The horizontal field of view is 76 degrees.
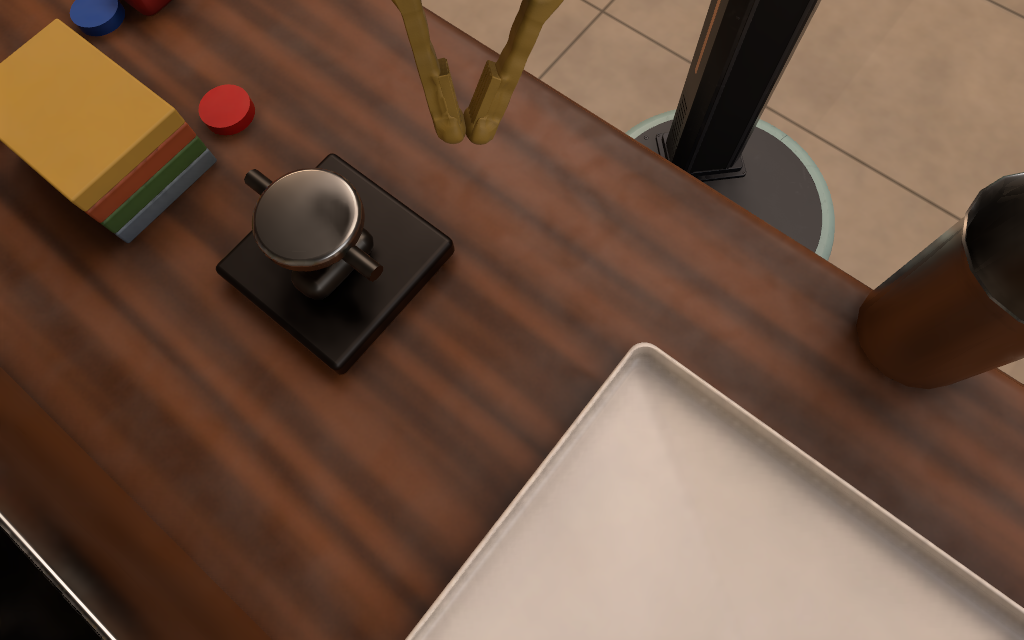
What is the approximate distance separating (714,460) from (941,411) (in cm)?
15.2

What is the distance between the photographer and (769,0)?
2.522 feet

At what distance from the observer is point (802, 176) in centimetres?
113.0

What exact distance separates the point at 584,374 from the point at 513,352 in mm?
50

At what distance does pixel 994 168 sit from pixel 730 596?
4.533 feet

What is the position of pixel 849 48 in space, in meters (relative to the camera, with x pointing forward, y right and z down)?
(1.458, 0.755, -0.607)

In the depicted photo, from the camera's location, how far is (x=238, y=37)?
539 millimetres

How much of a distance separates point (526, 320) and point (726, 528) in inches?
7.16

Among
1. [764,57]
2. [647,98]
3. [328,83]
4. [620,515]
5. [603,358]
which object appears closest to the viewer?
[620,515]

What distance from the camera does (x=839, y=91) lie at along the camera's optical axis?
1.422 meters

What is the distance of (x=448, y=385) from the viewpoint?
1.428ft

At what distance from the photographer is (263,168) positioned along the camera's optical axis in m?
0.496

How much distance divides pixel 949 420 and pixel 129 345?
548 mm

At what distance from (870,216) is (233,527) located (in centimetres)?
132.6

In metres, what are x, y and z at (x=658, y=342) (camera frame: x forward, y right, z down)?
(0.440, 0.099, 0.015)

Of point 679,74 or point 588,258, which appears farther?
point 679,74

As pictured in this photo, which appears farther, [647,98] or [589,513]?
[647,98]

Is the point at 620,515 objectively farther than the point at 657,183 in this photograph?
No

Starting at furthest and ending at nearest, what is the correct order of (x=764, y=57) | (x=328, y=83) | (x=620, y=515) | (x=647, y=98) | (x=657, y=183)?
1. (x=647, y=98)
2. (x=764, y=57)
3. (x=328, y=83)
4. (x=657, y=183)
5. (x=620, y=515)

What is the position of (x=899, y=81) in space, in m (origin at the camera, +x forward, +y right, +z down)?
(1.425, 0.847, -0.521)

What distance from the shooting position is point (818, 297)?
0.446 m

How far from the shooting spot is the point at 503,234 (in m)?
0.471

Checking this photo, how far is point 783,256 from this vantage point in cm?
45.7
